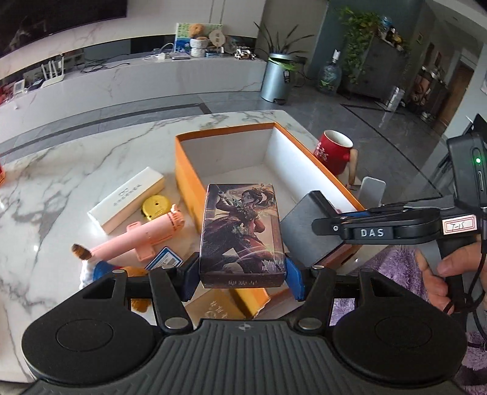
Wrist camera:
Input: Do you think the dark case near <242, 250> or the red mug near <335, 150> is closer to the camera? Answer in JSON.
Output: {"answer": "dark case"}
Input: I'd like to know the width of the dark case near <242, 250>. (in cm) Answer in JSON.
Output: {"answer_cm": 4.7}
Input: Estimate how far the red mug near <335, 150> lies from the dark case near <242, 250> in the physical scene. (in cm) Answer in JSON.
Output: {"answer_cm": 45.1}
